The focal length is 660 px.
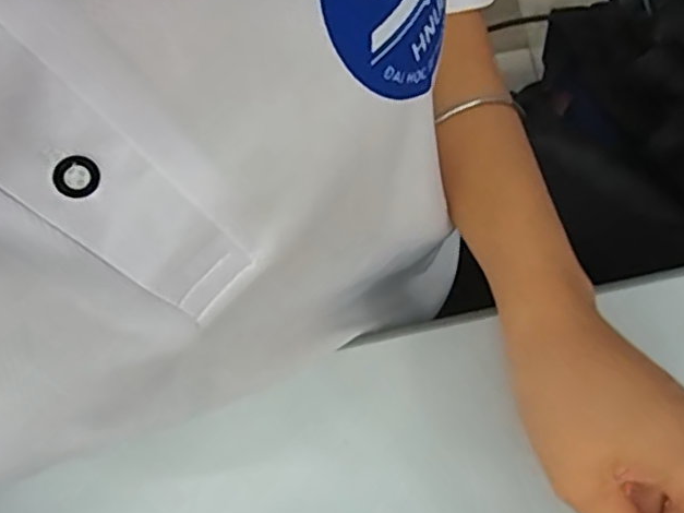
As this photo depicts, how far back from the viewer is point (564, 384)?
0.809 feet

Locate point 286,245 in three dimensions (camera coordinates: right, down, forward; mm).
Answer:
(-18, -3, 231)

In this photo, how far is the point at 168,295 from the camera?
0.210 meters

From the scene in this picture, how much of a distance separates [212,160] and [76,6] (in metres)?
0.051

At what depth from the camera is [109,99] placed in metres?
0.175

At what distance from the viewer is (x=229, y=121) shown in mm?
191

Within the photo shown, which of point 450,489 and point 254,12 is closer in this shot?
point 254,12

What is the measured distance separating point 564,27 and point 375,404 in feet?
2.048

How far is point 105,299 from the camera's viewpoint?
19.7cm

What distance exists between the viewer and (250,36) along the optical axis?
0.590ft

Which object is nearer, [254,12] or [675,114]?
[254,12]

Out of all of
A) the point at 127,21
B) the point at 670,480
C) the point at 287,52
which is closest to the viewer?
the point at 127,21

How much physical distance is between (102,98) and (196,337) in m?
0.085

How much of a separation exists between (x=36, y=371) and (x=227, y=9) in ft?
0.358

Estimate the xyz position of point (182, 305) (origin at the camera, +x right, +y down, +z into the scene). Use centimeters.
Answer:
(-4.8, 1.6, 21.7)

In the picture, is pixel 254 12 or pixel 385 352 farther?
pixel 385 352

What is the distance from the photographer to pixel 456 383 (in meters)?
0.328

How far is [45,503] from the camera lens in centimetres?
32.2

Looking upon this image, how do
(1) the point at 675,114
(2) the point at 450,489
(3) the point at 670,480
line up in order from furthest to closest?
(1) the point at 675,114, (2) the point at 450,489, (3) the point at 670,480

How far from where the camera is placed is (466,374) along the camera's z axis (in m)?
0.328

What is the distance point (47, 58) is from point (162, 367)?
0.101 meters

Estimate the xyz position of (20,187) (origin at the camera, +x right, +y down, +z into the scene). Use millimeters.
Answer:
(-77, -16, 178)
